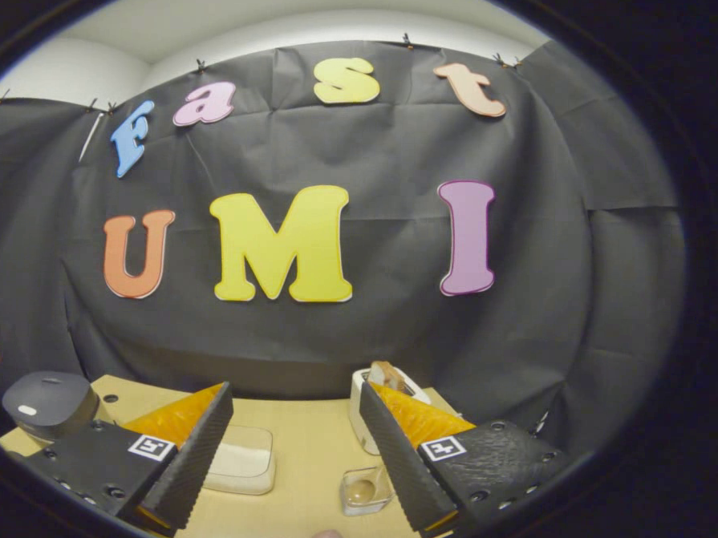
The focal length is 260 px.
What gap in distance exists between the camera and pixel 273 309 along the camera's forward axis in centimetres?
59.9

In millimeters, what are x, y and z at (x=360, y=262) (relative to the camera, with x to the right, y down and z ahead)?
(5, -17, 593)

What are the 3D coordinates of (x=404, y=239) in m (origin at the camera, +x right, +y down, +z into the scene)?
(0.106, -0.077, 0.592)

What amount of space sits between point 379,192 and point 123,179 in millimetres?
859

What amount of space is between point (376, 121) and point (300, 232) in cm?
41.2

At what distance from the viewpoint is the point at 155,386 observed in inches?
23.96

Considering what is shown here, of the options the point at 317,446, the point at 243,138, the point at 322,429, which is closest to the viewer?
the point at 317,446

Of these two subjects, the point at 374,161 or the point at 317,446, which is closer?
the point at 317,446

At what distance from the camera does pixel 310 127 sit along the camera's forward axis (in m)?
0.616

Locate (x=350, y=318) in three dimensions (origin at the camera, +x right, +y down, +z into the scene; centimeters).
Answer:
(-1.6, 12.7, 59.4)

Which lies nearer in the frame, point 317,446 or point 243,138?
point 317,446

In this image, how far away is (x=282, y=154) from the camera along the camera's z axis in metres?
0.609

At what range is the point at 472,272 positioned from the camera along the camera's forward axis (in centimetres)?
58.7

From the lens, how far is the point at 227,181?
604mm

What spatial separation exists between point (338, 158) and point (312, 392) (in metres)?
0.700

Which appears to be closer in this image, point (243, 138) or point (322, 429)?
point (322, 429)

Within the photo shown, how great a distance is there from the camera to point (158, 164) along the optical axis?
61.1 centimetres

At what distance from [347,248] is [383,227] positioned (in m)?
0.097

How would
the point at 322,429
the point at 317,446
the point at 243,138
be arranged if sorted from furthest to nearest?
the point at 243,138 → the point at 322,429 → the point at 317,446

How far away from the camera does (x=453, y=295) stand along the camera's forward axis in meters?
0.595

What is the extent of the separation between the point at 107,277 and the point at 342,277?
2.572 ft

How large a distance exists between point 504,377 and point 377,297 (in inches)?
18.60

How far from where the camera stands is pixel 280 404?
2.046 ft
